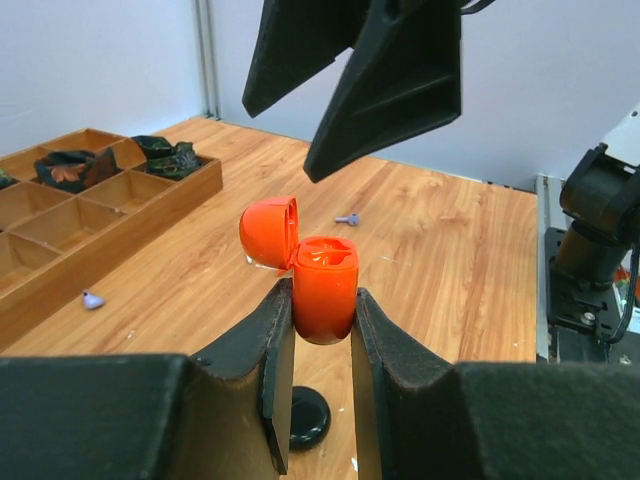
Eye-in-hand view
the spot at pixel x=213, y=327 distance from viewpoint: 14.7 inches
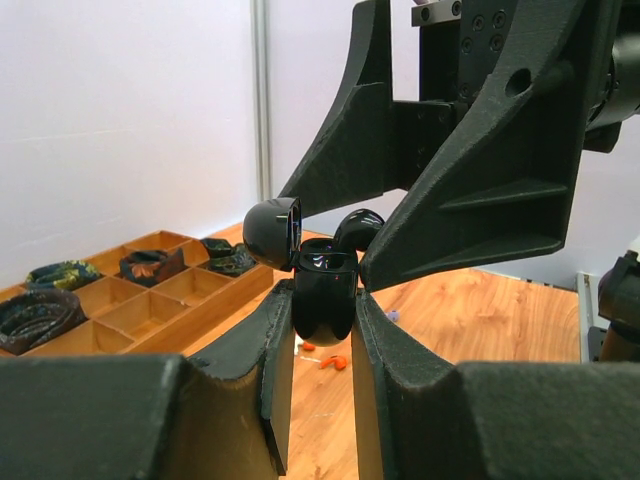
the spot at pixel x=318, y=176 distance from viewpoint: 7.8 inches
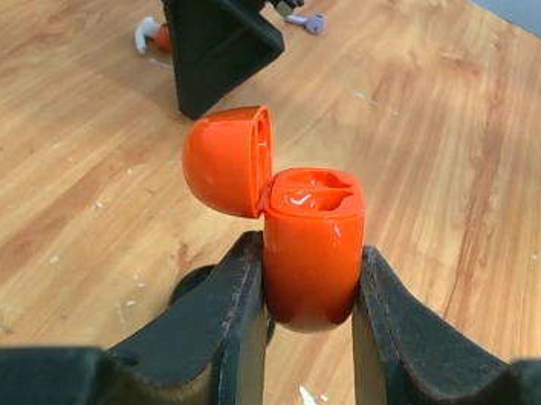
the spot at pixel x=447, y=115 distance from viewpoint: 18.5 inches
